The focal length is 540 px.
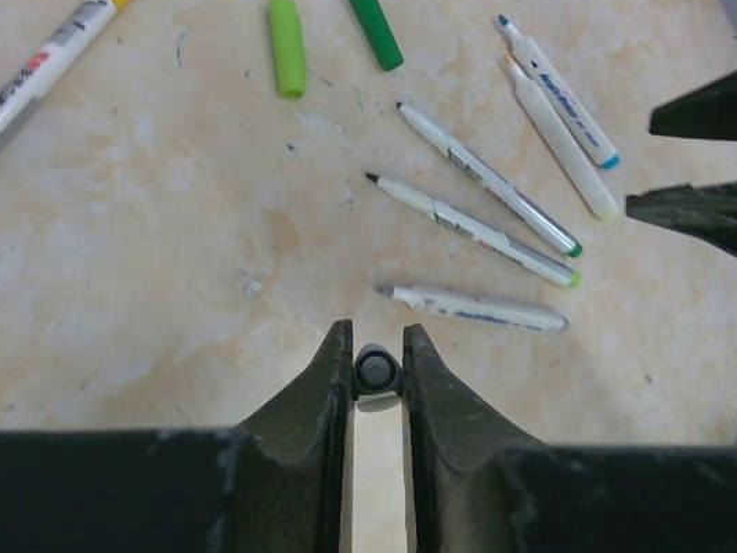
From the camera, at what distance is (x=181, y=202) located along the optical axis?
0.687 ft

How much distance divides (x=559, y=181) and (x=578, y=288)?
0.06 metres

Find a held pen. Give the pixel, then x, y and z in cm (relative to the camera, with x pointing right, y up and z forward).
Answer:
(375, 373), at (0.2, -2.1, 11.9)

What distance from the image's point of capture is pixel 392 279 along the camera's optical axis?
0.25 m

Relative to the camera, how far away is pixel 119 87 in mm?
204

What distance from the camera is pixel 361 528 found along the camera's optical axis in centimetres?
22.5

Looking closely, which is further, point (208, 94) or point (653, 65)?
point (653, 65)

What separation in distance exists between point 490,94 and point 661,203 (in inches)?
5.29

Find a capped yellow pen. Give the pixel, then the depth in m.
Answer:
(42,61), 0.184 m

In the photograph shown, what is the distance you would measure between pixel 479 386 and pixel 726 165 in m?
0.29

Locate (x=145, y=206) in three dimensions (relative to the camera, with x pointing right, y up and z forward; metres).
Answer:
(-0.083, 0.026, 0.203)

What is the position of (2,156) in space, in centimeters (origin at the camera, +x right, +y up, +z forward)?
(-12.5, 4.1, 18.4)

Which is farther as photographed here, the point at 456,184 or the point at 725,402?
the point at 725,402

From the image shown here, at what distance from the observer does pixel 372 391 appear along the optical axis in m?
0.12

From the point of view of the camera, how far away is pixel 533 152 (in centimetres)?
30.0

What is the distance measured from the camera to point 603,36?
346 mm

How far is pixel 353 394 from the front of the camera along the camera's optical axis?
115 mm

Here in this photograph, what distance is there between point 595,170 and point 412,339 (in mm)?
226

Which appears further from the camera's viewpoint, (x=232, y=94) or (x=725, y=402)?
(x=725, y=402)
